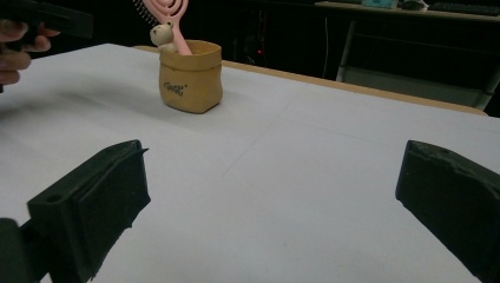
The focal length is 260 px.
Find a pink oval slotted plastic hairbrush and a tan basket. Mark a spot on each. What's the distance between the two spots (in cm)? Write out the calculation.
Pink oval slotted plastic hairbrush: at (162, 14), depth ≈ 31.3 cm
Tan basket: at (190, 72), depth ≈ 30.4 cm
Gap in the image plane ≈ 8.3 cm
Depth gap = 31.3 - 30.4 = 0.9 cm
Straight-line distance = √(gap in the image plane² + depth gap²) = √(8.3² + 0.9²) = 8.3 cm
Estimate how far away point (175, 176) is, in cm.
23.1
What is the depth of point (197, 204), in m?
0.20
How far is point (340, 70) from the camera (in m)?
1.61
